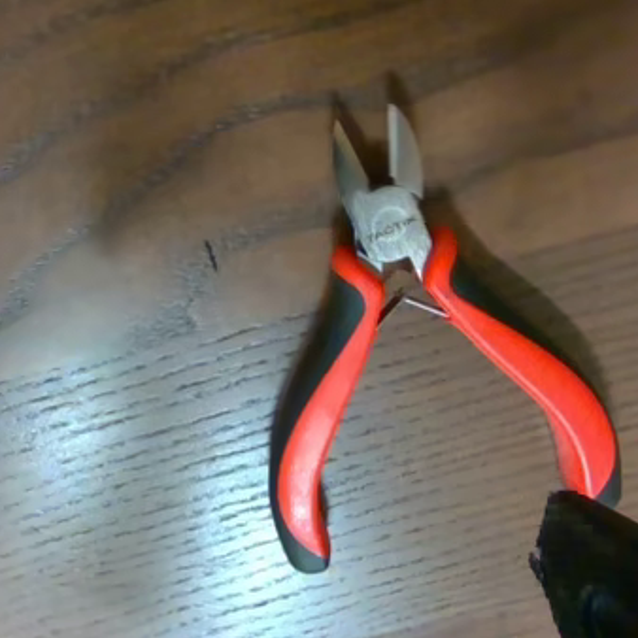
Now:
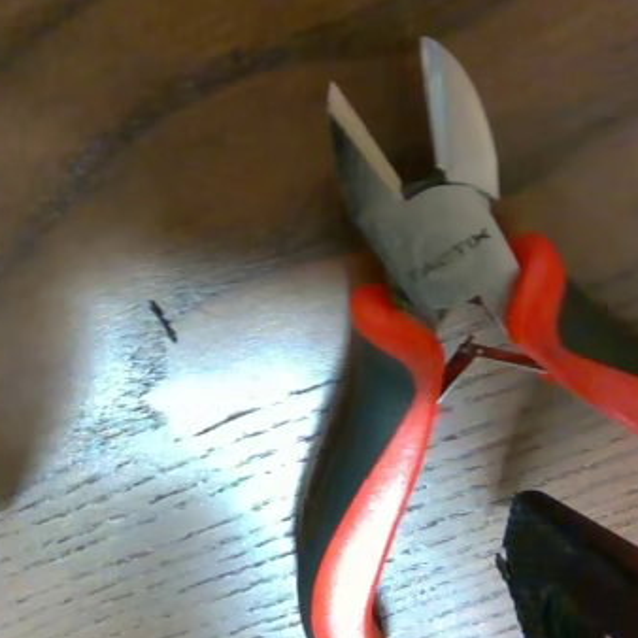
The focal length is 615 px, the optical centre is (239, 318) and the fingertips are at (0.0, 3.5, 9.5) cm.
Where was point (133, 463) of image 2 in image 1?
[170, 358]
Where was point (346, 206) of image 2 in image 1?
[336, 193]
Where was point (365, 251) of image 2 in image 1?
[344, 224]
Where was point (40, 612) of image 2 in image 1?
[77, 473]
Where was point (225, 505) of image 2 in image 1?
[227, 399]
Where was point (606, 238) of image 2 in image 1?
[488, 240]
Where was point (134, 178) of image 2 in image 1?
[212, 161]
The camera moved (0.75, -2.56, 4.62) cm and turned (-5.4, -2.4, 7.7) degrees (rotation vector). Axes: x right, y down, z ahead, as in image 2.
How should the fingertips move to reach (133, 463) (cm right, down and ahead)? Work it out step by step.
In image 1: (170, 358)
Lens distortion: small
Without the rotation = (170, 358) rotated by (5.4, 2.4, -7.7) degrees = (198, 307)
Parallax in y = 307 − 463 = -156 px
Pixels from centre = 307 − 318 = -11 px
Depth = (focal length × move down − pixels from centre × move ahead) / parallax = (615 × (-2.56) − (-11) × 4.62) / (-156) = (-1574.4 − (-50.82)) / (-156) = -1523.58 / (-156) = 9.8 cm
Right of the camera = (x − centre x) × depth / focal length = (133 − 239) × 9.8 / 615 = -1.7 cm
Down from the camera = (y − centre y) × depth / focal length = (463 − 318) × 9.8 / 615 = 2.3 cm
From the fingertips = (right, down, depth) − fingertips = (-1.7, 2.3, 9.8) − (0.0, 3.5, 9.5) = (-1.7, -1.2, 0.3) cm
Is that point where the fingertips would close? maybe
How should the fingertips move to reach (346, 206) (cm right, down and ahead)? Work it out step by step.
In image 1: (336, 193)
Lens distortion: small
Without the rotation = (336, 193) rotated by (5.4, 2.4, -7.7) degrees = (343, 116)
Parallax in y = 116 − 206 = -90 px
Pixels from centre = 116 − 318 = -202 px
Depth = (focal length × move down − pixels from centre × move ahead) / parallax = (615 × (-2.56) − (-202) × 4.62) / (-90) = (-1574.4 − (-933.24)) / (-90) = -641.16 / (-90) = 7.1 cm
Right of the camera = (x − centre x) × depth / focal length = (346 − 239) × 7.1 / 615 = 1.2 cm
Down from the camera = (y − centre y) × depth / focal length = (206 − 318) × 7.1 / 615 = -1.3 cm
From the fingertips = (right, down, depth) − fingertips = (1.2, -1.3, 7.1) − (0.0, 3.5, 9.5) = (1.2, -4.8, -2.4) cm
Is that point where the fingertips would close? no
